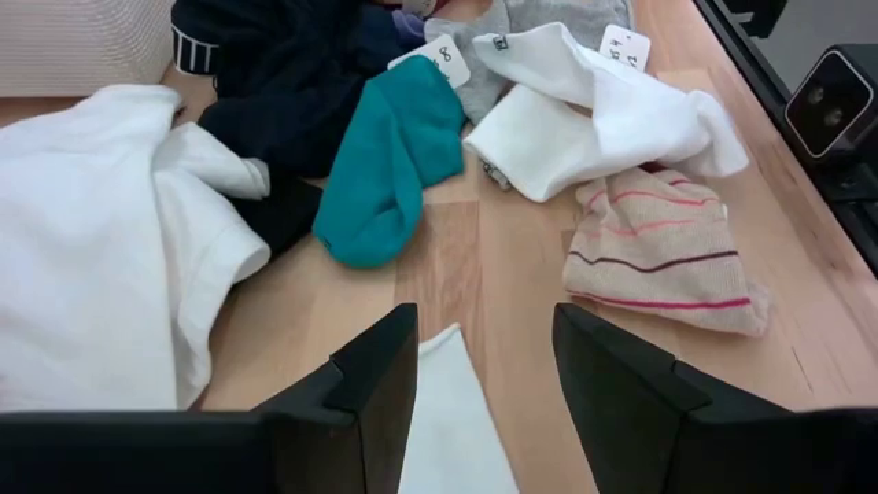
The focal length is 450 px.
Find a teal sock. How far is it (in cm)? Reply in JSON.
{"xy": [384, 163], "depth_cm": 25.9}
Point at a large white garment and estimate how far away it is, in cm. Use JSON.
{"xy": [95, 247], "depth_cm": 20.1}
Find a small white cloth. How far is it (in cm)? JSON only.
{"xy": [446, 410], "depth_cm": 19.1}
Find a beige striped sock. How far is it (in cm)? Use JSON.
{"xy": [659, 254], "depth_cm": 20.6}
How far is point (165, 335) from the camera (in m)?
0.196
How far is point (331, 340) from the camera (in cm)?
22.0
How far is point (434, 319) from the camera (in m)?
0.221
